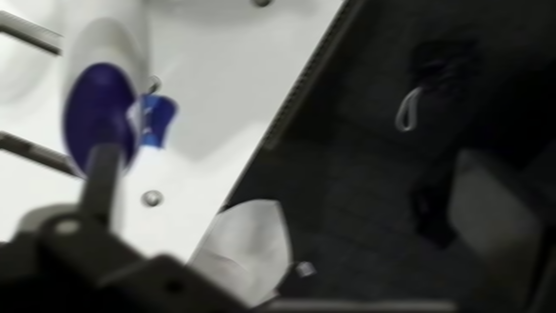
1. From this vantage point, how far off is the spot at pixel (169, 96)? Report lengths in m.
0.457 m.
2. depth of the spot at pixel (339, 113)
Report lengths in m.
1.080 m.
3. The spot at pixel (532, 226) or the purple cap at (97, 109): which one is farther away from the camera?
The purple cap at (97, 109).
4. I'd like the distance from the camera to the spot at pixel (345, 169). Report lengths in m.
1.139 m.
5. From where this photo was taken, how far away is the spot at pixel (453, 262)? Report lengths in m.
1.296 m.
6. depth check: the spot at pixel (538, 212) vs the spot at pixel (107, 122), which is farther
The spot at pixel (107, 122).
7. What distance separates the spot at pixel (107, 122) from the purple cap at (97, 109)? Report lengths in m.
0.006 m.
